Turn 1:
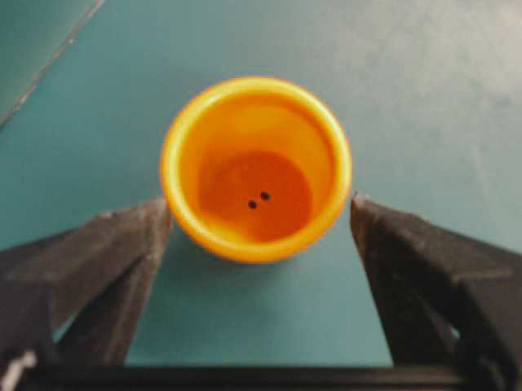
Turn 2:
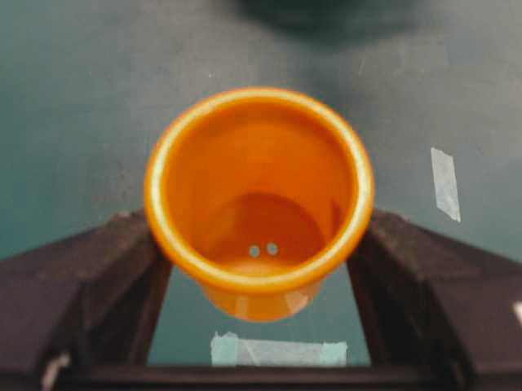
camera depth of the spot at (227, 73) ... 11 in
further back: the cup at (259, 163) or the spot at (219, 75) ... The spot at (219, 75)
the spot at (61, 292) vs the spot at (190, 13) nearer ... The spot at (61, 292)
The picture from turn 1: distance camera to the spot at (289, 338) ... 7 in
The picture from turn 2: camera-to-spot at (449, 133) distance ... 11 in
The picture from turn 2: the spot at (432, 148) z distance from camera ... 11 in
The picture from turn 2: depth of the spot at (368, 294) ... 4 in
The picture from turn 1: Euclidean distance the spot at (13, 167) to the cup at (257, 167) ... 4 in
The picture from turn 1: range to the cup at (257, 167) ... 7 in
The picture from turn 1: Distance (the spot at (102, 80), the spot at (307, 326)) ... 5 in
